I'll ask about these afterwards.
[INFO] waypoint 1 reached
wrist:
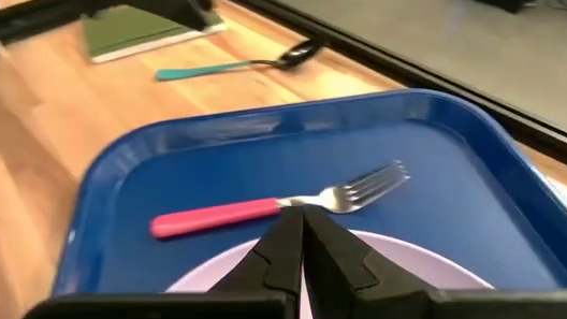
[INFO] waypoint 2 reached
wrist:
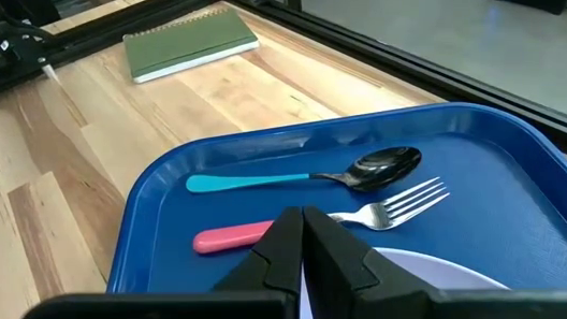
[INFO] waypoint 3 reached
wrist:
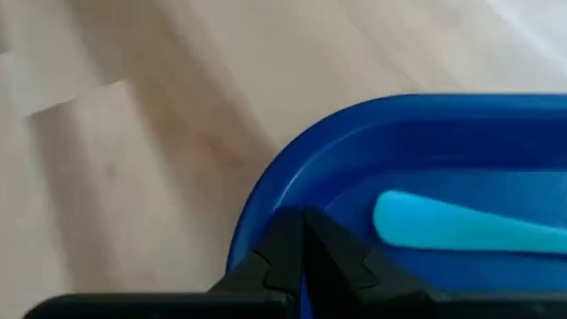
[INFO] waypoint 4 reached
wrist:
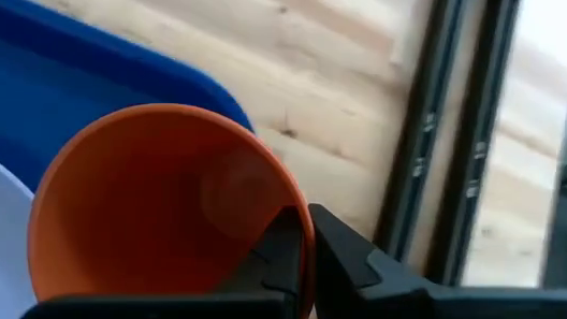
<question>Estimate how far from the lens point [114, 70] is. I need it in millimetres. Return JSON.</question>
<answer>{"value_mm": 204}</answer>
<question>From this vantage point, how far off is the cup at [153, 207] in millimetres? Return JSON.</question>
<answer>{"value_mm": 131}</answer>
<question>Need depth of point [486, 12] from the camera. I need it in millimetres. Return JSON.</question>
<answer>{"value_mm": 324}</answer>
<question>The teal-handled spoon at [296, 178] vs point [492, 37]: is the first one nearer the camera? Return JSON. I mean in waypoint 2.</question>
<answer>{"value": true}</answer>
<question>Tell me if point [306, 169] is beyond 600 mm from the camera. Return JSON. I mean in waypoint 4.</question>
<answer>{"value": false}</answer>
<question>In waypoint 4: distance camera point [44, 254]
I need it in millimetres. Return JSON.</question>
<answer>{"value_mm": 89}</answer>
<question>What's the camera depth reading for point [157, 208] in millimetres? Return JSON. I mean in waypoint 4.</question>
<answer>{"value_mm": 133}</answer>
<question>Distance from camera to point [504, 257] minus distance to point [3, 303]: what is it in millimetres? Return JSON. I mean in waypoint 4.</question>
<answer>{"value_mm": 137}</answer>
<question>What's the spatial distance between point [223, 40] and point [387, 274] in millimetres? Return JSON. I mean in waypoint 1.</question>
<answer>{"value_mm": 440}</answer>
